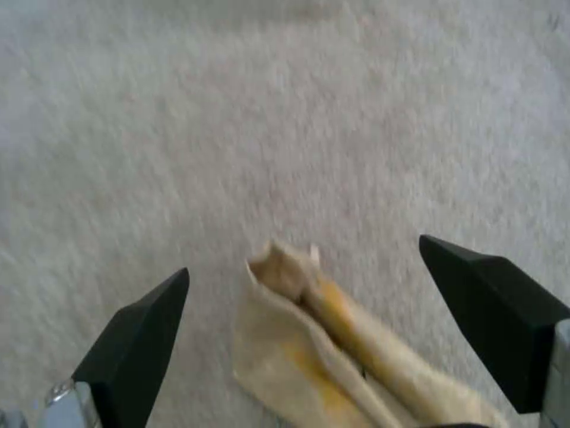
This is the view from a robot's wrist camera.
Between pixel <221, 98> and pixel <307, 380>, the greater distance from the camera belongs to pixel <221, 98>.
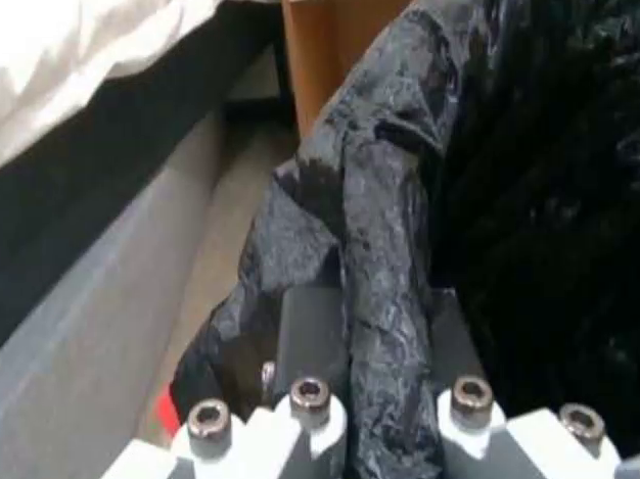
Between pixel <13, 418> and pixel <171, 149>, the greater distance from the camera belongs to pixel <171, 149>.
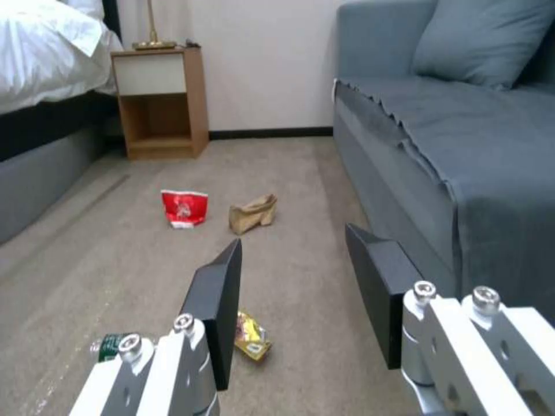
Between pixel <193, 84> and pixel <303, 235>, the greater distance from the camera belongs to pixel <193, 84>.
